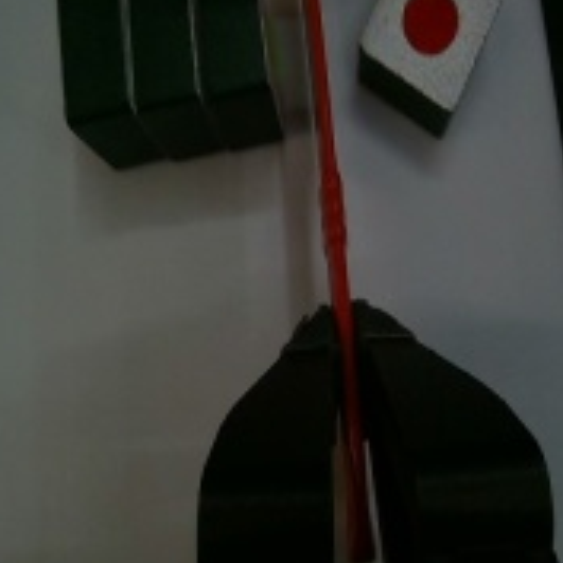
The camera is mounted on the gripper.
Input: Is the red knife near column 335, row 217 more in the foreground than point column 14, row 252?
Output: yes
Input: Looking at this photo, what's the depth of point column 71, row 561? Roughly is fine.
Output: 0.18 m
Input: Who is nearer to the camera, point column 52, row 4 or point column 198, row 402?
Output: point column 198, row 402
